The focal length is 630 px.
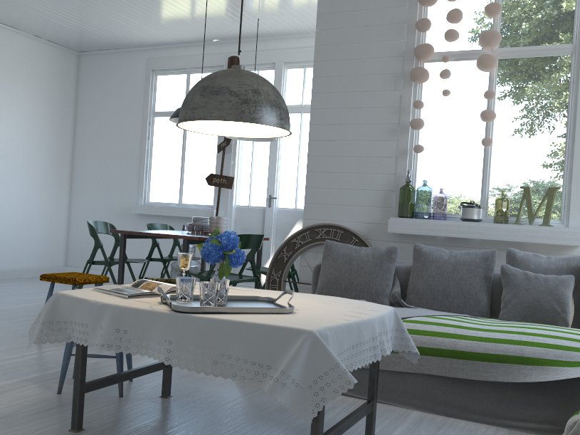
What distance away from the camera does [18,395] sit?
3.66 meters

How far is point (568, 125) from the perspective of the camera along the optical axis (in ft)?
16.7

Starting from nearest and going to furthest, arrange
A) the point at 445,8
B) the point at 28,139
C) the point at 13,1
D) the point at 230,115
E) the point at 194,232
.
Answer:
the point at 230,115, the point at 445,8, the point at 13,1, the point at 28,139, the point at 194,232

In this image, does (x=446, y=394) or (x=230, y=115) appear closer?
(x=230, y=115)

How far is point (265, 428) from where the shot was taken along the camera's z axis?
3413mm

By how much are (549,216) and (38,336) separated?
12.6ft

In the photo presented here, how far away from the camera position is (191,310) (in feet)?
8.85

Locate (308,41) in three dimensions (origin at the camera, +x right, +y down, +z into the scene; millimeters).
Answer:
(247, -2374, 8572)

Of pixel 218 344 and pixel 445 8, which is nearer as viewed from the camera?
pixel 218 344

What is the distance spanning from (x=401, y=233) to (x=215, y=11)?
409 centimetres

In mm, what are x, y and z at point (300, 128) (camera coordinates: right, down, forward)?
(143, -1211, 8625)

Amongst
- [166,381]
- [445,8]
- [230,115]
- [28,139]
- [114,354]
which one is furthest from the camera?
[28,139]

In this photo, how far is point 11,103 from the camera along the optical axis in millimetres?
9128

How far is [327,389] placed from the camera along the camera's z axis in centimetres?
255

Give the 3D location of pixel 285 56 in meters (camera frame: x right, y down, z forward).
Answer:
(-0.07, -2.21, 8.69)

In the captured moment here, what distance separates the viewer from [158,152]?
9637 millimetres

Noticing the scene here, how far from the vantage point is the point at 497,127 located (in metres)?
5.32

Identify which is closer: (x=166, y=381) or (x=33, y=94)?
(x=166, y=381)

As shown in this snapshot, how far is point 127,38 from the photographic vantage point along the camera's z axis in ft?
30.6

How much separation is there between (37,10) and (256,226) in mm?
4074

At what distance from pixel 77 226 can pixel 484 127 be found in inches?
279

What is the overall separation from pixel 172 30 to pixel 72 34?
64.5 inches

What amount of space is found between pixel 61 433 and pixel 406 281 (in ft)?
9.48
